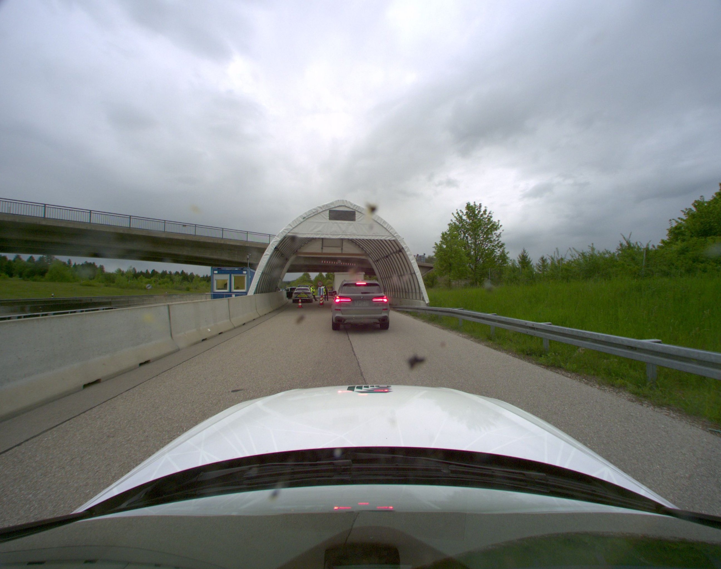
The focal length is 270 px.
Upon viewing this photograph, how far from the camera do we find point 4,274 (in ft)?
196

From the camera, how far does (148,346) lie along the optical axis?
5.82m

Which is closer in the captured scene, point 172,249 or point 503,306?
point 503,306

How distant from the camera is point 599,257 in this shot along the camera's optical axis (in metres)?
13.9

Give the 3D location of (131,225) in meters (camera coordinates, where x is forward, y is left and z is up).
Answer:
(24.35, 21.13, 5.12)

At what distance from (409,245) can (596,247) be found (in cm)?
1098

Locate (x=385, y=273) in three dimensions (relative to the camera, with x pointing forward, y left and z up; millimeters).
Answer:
(25207, -1815, 831)

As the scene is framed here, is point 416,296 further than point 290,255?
No

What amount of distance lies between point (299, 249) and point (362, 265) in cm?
1773

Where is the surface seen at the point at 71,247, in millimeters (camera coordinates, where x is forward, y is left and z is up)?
(27013, 29398, 3487)

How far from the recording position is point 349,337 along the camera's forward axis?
8.12 metres

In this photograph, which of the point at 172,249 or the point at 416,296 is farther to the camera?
the point at 172,249

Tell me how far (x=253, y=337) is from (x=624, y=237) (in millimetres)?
19549

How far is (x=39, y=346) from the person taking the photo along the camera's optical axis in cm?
376

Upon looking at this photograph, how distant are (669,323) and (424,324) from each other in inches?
252

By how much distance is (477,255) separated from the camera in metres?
30.3

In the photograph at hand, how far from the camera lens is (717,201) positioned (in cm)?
1391

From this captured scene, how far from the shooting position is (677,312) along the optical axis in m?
5.99

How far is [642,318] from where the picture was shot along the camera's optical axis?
5739 mm

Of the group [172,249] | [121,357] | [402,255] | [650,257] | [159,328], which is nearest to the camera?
[121,357]

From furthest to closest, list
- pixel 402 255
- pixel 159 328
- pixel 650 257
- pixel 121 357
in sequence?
pixel 402 255, pixel 650 257, pixel 159 328, pixel 121 357

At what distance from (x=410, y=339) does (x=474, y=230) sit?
26350mm

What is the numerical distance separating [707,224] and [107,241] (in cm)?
4176
